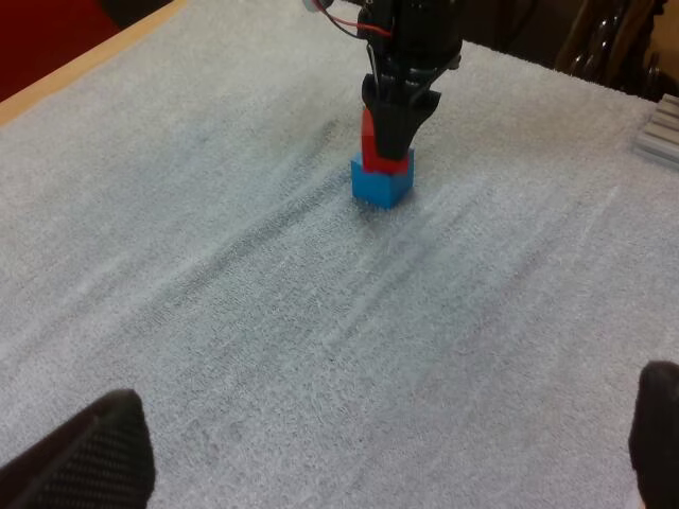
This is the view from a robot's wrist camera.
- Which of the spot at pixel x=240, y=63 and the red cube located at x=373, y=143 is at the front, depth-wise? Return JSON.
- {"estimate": "red cube located at x=373, y=143"}
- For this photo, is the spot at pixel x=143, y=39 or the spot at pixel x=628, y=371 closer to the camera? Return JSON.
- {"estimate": "spot at pixel x=628, y=371"}
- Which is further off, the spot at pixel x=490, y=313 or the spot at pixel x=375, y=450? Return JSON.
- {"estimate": "spot at pixel x=490, y=313"}
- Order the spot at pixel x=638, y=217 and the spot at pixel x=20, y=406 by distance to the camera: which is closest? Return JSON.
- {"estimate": "spot at pixel x=20, y=406"}
